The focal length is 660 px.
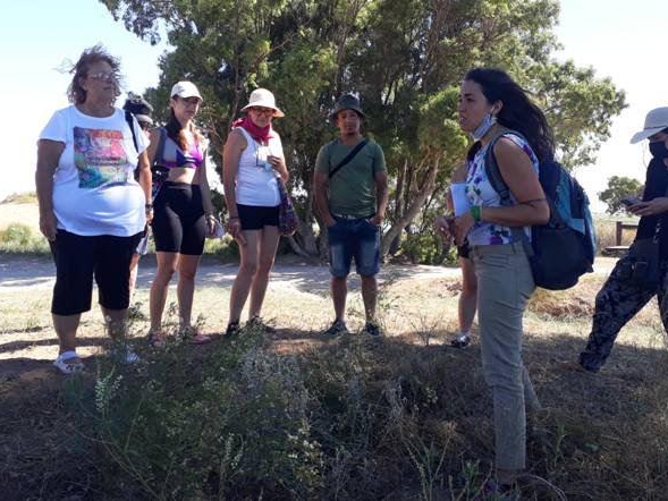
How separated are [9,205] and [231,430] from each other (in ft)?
92.7

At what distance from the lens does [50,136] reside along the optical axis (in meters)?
3.80

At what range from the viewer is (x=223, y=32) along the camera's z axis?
12376 millimetres

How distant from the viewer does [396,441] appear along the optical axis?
3.28 m

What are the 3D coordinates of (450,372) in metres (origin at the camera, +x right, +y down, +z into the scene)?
(0.70, 0.73, 3.89)

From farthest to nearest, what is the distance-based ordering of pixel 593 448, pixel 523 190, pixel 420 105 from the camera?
pixel 420 105, pixel 593 448, pixel 523 190

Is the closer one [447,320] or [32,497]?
[32,497]

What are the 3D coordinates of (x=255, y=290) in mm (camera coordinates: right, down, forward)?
(-588, 304, 4999)

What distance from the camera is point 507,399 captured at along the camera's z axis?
2.75 m

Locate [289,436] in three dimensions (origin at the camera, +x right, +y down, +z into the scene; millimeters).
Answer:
(-188, 799, 2826)

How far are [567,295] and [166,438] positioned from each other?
7219mm

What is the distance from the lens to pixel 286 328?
5.65 metres

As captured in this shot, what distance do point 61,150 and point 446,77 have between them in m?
11.2

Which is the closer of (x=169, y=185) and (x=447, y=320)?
(x=169, y=185)

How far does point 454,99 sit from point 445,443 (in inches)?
388

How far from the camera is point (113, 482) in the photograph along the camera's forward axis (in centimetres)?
285

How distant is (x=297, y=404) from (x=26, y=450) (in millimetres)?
1278

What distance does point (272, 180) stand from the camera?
16.1ft

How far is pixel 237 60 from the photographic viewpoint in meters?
12.5

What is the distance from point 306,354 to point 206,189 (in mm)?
1614

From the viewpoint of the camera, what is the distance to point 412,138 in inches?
520

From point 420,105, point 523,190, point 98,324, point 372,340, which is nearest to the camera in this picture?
point 523,190

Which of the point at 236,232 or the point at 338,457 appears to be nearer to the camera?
the point at 338,457
